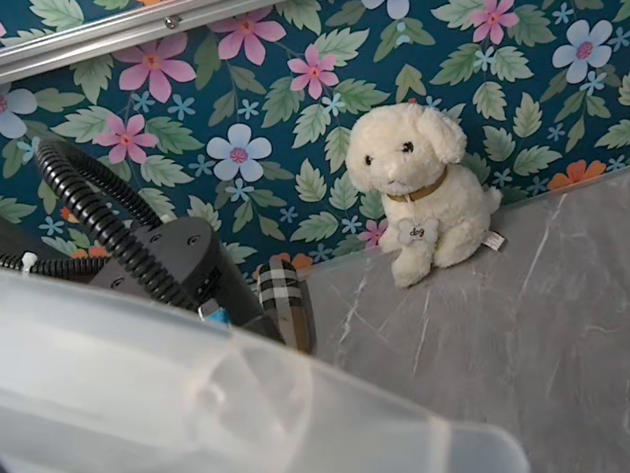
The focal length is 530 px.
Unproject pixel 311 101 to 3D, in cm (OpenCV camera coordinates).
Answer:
(-0.2, -17.1, 69.6)

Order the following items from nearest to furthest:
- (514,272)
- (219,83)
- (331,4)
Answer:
1. (331,4)
2. (219,83)
3. (514,272)

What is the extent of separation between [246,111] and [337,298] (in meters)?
0.272

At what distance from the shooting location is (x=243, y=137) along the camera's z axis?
71.5cm

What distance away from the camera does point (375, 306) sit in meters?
0.731

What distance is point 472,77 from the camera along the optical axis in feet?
2.326

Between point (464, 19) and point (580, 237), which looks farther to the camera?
point (580, 237)

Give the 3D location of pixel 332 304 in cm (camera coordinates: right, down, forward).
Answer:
(2.7, 8.6, 75.2)

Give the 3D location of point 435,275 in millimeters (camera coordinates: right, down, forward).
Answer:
(170, 47, 743)

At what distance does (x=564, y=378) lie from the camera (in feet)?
1.965

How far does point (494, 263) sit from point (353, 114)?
272 mm

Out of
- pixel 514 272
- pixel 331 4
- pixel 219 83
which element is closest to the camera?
pixel 331 4

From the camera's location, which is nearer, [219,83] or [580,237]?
[219,83]

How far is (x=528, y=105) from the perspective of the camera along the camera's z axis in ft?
2.452

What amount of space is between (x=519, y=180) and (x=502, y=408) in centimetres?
36.6

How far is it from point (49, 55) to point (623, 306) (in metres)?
0.723

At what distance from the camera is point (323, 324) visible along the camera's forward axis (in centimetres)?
72.9

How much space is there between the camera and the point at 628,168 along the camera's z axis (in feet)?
2.722

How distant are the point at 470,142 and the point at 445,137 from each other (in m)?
0.144

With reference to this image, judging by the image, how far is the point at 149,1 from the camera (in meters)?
0.586

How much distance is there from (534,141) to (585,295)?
0.237 metres

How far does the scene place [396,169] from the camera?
2.127ft
